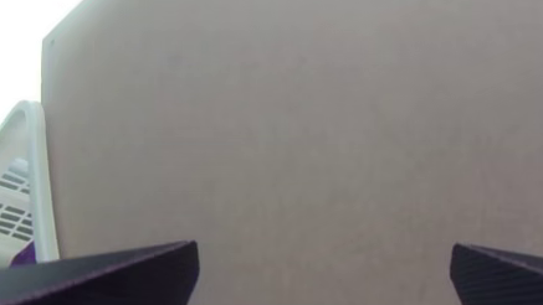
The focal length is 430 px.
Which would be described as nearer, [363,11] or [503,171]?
[503,171]

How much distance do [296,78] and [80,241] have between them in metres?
0.223

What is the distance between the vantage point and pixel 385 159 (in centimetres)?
23.4

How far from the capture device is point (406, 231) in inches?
8.49

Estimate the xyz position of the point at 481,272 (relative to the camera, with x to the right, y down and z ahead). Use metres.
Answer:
(0.047, 0.028, 0.086)

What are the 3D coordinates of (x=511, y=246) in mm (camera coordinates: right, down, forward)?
(119, 48, 187)

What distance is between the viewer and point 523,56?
0.693 feet

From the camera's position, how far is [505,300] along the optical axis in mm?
76

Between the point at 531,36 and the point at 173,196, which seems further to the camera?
the point at 173,196

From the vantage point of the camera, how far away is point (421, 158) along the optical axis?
0.734 ft

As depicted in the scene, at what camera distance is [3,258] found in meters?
0.619

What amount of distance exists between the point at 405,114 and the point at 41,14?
2.010 feet

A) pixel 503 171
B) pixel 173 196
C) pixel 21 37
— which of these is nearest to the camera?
pixel 503 171

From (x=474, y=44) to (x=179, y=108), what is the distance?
212mm

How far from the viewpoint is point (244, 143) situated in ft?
0.925

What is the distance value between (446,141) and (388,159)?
1.35 inches

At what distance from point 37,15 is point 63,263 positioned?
67.1cm

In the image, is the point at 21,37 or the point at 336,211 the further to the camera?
the point at 21,37

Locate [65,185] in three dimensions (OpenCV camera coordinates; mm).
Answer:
(-192, 30, 364)

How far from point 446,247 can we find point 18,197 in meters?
0.561

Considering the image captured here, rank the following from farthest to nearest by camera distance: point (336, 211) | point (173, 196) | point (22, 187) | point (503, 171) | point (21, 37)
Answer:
1. point (21, 37)
2. point (22, 187)
3. point (173, 196)
4. point (336, 211)
5. point (503, 171)

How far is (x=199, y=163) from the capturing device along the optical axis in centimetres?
29.5

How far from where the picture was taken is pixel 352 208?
23.4cm
